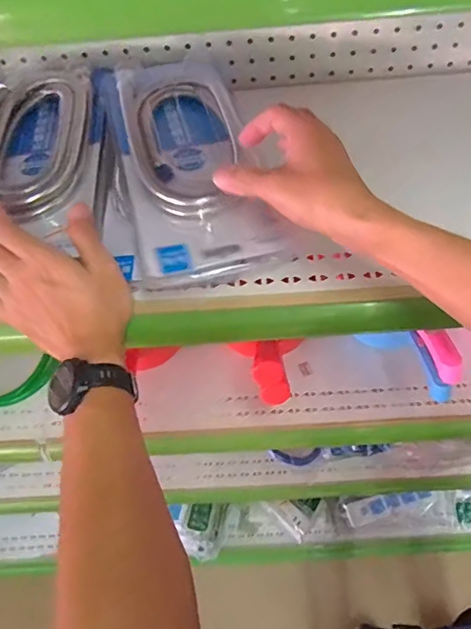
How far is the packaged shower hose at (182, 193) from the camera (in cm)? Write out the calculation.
Opposite edges: (175, 63), (221, 281)
Actual size ≈ 22.0 cm
Size in the image = √((221 - 175)² + (281 - 63)²) = 223 px
Focal length ≈ 500 px
Depth = focal length × actual size / size in the image = 500 × 22.0 / 223 = 49.3 cm
